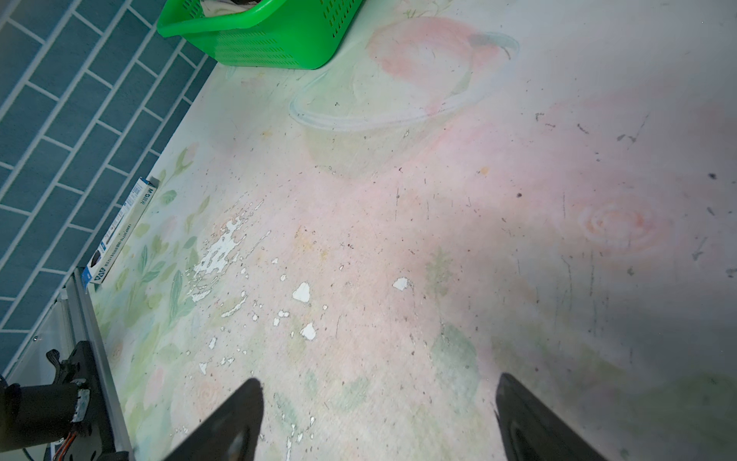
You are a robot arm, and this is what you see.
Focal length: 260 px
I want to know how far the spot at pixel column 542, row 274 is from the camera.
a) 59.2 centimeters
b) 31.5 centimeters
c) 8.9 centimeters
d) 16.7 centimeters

d

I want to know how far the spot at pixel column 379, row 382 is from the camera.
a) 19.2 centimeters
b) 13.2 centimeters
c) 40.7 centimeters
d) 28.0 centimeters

a

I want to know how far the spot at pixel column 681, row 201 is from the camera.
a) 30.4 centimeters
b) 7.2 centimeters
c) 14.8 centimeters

c

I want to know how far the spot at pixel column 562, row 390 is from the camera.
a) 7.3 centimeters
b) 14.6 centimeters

b

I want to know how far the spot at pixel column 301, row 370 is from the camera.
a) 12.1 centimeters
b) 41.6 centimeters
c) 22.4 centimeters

c

